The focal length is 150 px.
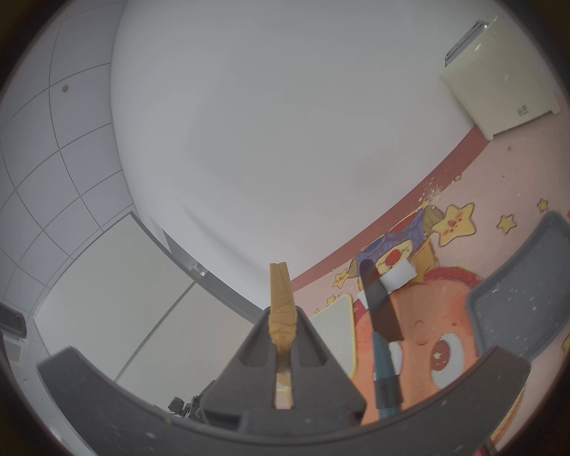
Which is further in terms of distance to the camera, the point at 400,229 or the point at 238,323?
the point at 238,323

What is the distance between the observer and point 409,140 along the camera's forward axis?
0.270 meters

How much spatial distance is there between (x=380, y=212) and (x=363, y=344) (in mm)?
353

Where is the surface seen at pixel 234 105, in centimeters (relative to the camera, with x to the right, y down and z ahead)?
(-15.6, -38.8, 39.7)

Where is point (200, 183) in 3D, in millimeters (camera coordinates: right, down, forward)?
(-418, -225, 700)

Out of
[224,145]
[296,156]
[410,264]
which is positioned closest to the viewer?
[410,264]

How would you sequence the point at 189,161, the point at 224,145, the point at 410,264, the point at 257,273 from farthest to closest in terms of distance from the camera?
1. the point at 257,273
2. the point at 189,161
3. the point at 224,145
4. the point at 410,264

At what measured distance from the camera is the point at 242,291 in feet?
4.574

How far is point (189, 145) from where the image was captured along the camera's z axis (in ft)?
1.907

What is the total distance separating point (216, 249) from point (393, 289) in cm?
109.5

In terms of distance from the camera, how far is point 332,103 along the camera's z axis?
0.301 m

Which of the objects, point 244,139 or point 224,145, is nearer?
point 244,139

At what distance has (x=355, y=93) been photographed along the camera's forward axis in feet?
0.867

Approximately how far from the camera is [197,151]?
1.899 feet

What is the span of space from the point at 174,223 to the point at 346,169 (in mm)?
1416

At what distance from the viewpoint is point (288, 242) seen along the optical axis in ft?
2.211

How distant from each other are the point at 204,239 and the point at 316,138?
1.029 m

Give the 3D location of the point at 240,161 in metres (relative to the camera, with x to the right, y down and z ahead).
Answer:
(-0.159, -0.243, 0.523)

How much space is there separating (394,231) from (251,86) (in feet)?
1.794

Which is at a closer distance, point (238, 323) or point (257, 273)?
point (238, 323)

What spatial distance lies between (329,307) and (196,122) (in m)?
0.791

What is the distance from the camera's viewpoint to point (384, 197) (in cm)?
38.2

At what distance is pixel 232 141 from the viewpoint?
0.484 metres
